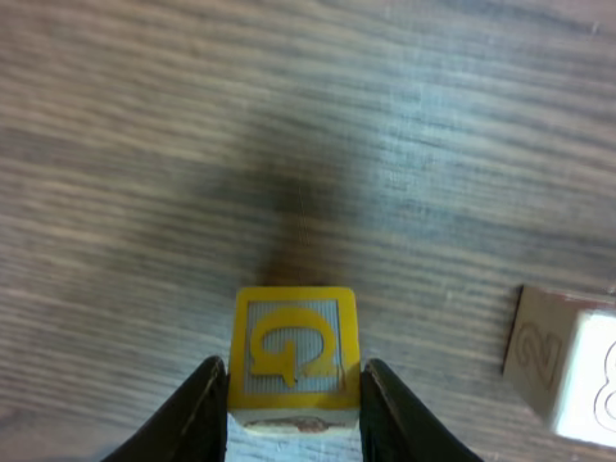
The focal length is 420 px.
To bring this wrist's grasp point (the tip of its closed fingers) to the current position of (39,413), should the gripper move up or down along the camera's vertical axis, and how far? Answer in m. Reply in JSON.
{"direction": "down", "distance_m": 0.026}

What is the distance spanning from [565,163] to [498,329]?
5.2cm

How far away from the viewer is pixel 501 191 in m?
0.124

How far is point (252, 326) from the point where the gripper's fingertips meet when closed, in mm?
16

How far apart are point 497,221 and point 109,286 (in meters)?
0.121

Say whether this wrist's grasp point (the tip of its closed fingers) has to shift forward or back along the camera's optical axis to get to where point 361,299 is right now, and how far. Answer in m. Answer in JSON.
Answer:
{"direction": "forward", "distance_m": 0.033}

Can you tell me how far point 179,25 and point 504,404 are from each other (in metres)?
0.152

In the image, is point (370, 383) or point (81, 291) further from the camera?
point (81, 291)

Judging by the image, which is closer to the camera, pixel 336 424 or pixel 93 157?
pixel 336 424

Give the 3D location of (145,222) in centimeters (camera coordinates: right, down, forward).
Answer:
(-5.0, -0.3, 12.7)

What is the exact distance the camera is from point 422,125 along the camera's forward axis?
0.122m

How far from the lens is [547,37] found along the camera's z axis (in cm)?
11.9

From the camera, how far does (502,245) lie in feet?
0.411

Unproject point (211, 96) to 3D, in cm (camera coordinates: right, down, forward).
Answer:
(-2.9, -4.0, 12.3)

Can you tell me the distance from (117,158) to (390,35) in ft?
0.293

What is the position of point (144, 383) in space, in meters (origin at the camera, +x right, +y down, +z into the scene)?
(-0.053, 0.049, 0.132)

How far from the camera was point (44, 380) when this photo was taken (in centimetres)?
13.3

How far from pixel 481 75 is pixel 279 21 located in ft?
0.199

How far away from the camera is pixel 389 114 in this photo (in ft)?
0.401

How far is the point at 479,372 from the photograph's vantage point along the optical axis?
0.424 ft

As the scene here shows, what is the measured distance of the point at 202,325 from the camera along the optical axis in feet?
0.427

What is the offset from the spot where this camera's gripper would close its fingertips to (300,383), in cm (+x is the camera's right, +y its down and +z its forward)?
(0.2, -0.2, -0.6)

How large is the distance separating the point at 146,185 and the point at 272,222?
40 millimetres

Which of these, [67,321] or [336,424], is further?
[67,321]

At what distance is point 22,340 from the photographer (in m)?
0.132
